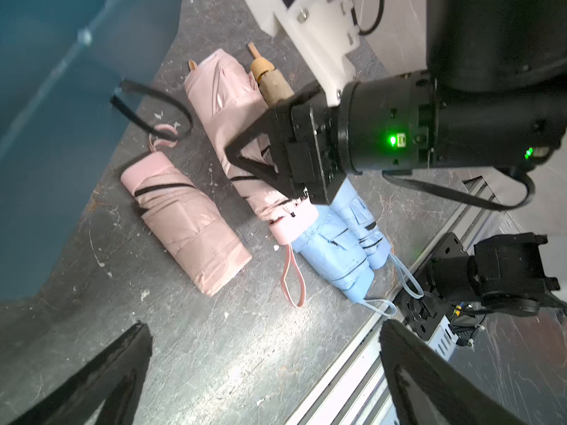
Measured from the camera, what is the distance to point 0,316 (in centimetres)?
19.1

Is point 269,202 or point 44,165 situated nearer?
point 44,165

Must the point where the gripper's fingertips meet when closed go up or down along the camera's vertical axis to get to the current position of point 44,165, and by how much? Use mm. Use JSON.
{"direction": "up", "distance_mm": 62}

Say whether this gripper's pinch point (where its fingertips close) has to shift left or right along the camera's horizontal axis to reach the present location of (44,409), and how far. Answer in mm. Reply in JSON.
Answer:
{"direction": "left", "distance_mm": 50}

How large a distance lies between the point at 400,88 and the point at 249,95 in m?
0.112

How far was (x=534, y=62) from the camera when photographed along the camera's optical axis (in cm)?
9.2

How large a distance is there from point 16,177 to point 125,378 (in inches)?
2.74

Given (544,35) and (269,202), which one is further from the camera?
(269,202)

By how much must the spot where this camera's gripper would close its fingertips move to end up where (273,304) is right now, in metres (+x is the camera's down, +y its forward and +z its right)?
(0.060, 0.205, -0.006)

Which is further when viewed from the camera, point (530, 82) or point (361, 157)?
point (361, 157)

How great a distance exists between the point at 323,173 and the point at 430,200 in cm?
42.9

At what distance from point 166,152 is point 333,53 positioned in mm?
232

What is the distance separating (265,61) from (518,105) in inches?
13.01

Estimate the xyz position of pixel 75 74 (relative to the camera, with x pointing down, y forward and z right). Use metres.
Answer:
(-0.044, 0.074, -0.071)

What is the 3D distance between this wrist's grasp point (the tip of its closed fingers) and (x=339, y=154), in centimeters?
11.2

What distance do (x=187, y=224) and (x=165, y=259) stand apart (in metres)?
0.054

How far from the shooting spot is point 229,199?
0.314 metres

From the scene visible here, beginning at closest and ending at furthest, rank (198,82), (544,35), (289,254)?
(544,35)
(198,82)
(289,254)

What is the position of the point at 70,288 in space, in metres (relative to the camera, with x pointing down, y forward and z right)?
(0.069, 0.216, -0.206)

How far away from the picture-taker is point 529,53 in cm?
9.0

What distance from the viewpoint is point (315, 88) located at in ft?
0.502

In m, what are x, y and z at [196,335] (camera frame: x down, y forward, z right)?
(0.124, 0.255, -0.095)

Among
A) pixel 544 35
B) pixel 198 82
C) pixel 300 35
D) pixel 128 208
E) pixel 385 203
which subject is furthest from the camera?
pixel 385 203

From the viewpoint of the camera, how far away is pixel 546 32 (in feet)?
0.277

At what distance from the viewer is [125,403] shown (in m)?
0.079

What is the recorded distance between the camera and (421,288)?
1.207ft

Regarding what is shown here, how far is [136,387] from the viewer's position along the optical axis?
0.277ft
